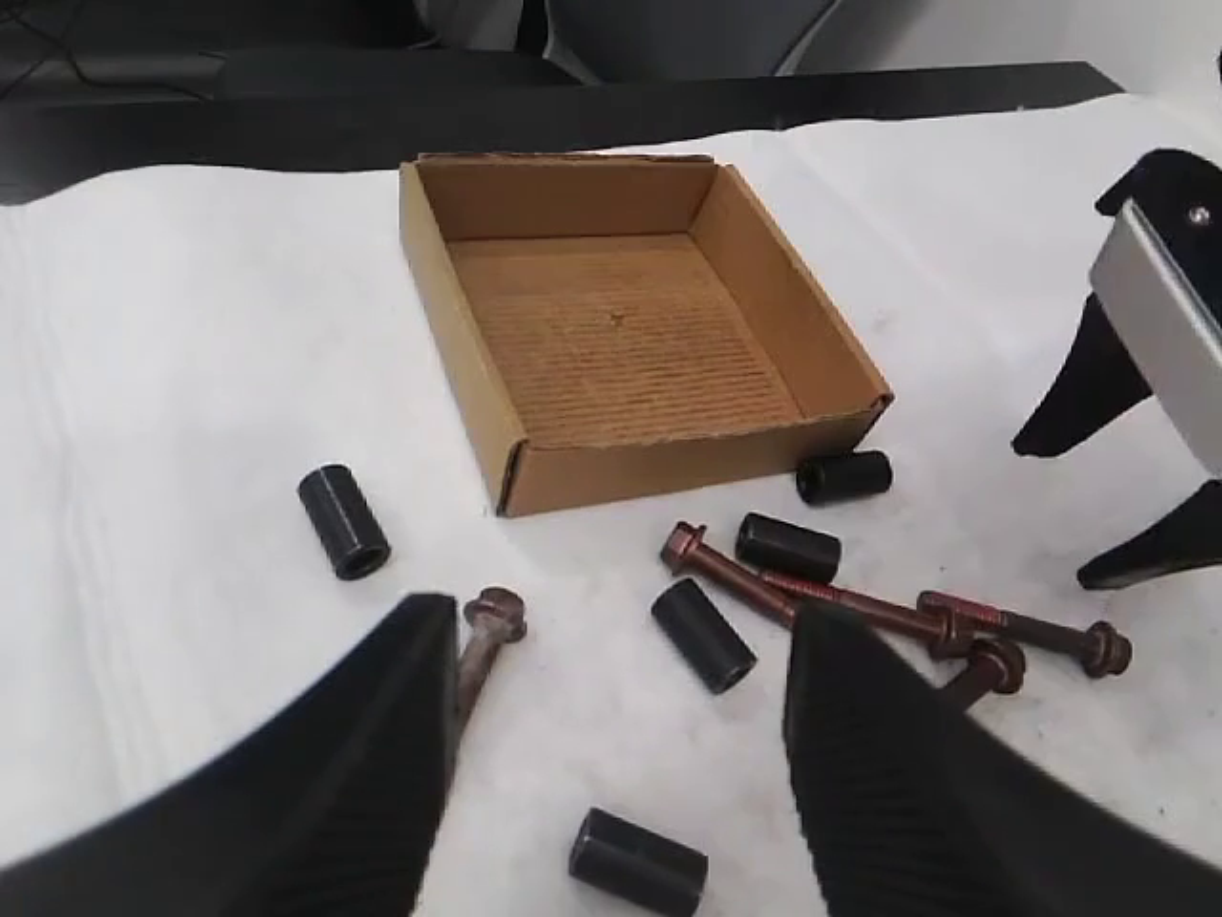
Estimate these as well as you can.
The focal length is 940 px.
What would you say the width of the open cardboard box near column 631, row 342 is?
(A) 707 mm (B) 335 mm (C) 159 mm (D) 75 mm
C
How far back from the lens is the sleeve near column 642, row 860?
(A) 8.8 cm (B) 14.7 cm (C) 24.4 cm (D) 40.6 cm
C
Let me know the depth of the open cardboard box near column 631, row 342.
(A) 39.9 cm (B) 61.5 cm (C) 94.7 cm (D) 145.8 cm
A
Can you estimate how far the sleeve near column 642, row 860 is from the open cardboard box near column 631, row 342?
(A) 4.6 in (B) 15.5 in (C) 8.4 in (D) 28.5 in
C
